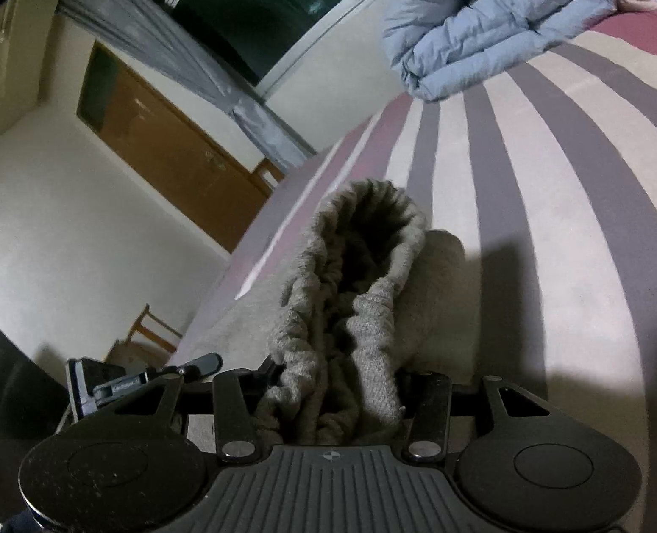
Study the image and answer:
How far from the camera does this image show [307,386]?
9.1 cm

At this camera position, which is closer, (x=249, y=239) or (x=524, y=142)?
(x=524, y=142)

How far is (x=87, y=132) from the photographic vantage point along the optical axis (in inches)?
78.36

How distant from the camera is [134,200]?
222.4 cm

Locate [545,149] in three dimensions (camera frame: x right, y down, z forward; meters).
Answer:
(0.208, -0.116, 0.236)

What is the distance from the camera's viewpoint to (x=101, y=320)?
5.897 ft

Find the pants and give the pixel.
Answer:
(357,285)

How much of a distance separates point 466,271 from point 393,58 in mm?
532

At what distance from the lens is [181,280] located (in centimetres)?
233.4

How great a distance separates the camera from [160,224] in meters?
2.329

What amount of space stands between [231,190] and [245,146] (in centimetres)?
37.8

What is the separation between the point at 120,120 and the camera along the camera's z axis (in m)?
1.867

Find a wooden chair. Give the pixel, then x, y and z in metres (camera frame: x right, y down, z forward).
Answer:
[149, 335], at (-1.194, 0.446, 1.820)

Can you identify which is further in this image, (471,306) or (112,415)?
(471,306)

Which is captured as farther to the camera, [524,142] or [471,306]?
[524,142]

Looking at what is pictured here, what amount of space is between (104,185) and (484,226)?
9.051 feet

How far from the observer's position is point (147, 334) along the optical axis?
1.816 metres

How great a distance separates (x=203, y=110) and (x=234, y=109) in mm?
323

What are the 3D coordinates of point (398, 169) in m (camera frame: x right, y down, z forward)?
(0.108, -0.151, 0.467)
